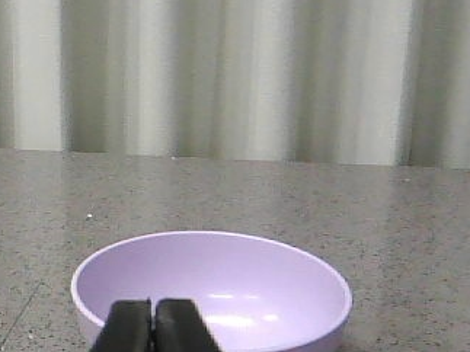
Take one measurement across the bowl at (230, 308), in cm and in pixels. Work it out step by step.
Actual span ~ 13.2 cm
Endpoints: (90, 255), (335, 348)
Apparent span = sqrt((335 - 90)**2 + (348 - 255)**2) = 262 px
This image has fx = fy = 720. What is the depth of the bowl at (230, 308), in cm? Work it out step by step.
Depth = focal length * actual span / apparent span = 720 * 13.2 / 262 = 36.3 cm
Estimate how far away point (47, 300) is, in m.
0.450
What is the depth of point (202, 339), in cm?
10.1
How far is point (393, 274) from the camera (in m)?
0.495
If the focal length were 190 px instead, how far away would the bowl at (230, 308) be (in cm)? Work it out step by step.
Depth = focal length * actual span / apparent span = 190 * 13.2 / 262 = 9.6 cm
